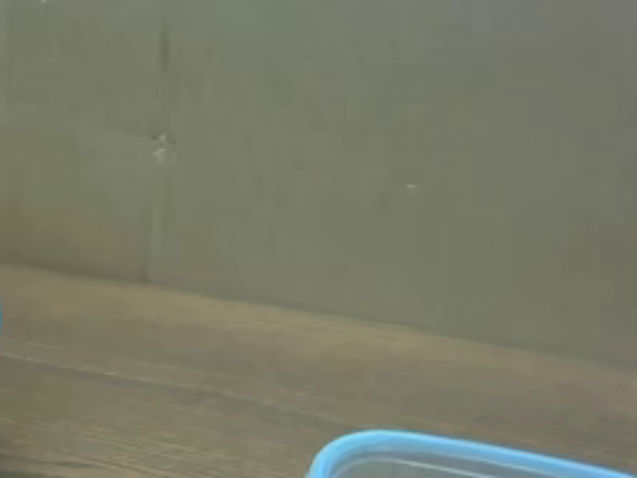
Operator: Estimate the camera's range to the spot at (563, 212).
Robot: 60.9 cm
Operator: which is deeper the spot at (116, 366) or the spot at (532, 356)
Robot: The spot at (532, 356)
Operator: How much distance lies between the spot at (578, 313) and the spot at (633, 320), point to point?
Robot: 3.7 cm
